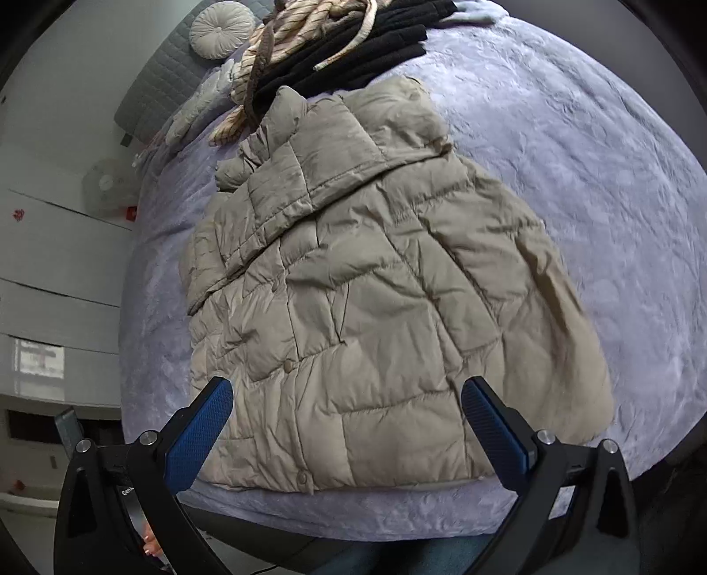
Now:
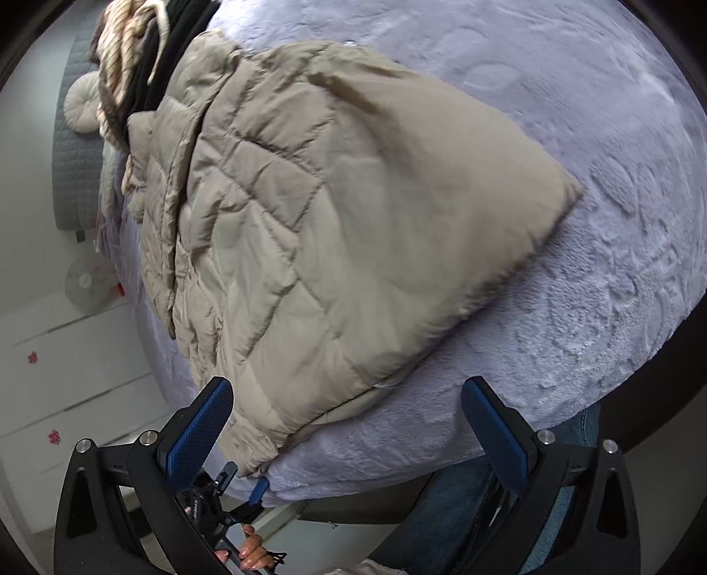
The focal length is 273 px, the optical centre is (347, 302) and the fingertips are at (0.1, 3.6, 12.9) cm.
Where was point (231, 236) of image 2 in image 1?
[378, 307]
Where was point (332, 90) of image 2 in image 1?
[535, 277]
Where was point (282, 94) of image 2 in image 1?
[492, 237]
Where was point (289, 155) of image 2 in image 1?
[484, 297]
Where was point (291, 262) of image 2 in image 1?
[451, 375]
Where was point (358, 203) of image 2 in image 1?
[525, 375]
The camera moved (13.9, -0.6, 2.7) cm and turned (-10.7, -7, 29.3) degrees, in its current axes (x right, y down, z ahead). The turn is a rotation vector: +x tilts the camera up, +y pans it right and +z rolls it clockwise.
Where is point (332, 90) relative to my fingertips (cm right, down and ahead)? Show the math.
Same point in image 1: (535, 277)
Lens distortion: too large to triangulate
Depth: about 11.2 cm
Right of the camera: about -0.8 cm
Down from the camera: about -11.2 cm
From the fingertips = (right, down, depth) - fingertips = (-0.8, -11.2, 11.2) - (0.1, 3.6, 12.9) = (-0.9, -14.8, -1.7) cm
Between the fingers? no
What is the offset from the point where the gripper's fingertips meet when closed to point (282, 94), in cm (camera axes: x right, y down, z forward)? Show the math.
Same point in image 1: (492, 237)
Lens distortion: too large to triangulate
Depth: about 13.7 cm
Right of the camera: about -4.2 cm
Down from the camera: about -13.6 cm
From the fingertips = (right, down, depth) - fingertips = (-4.2, -13.6, 13.7) - (0.1, 3.6, 12.9) = (-4.3, -17.2, 0.8) cm
Between the fingers? no
